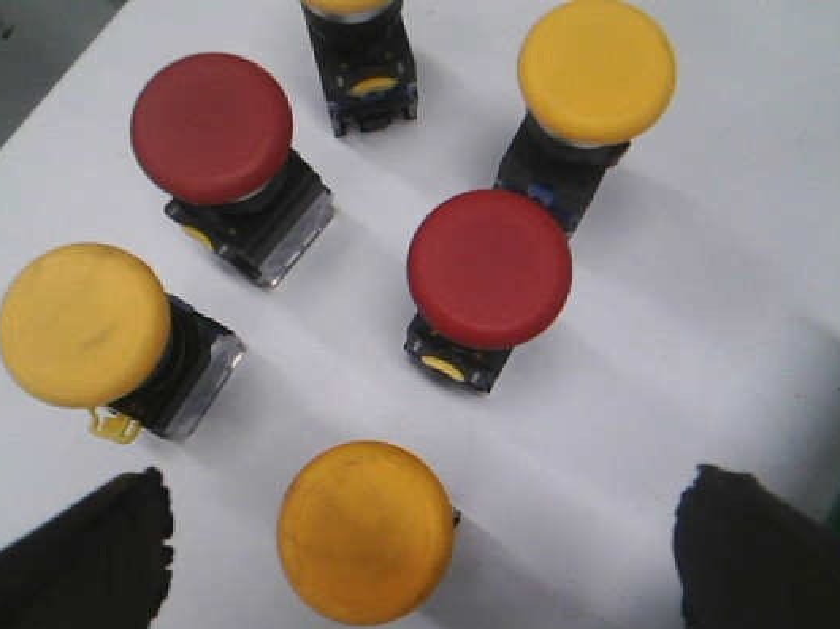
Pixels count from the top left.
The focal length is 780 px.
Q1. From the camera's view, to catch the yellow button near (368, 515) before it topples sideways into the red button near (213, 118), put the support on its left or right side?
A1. left

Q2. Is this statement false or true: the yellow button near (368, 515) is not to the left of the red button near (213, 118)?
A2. true

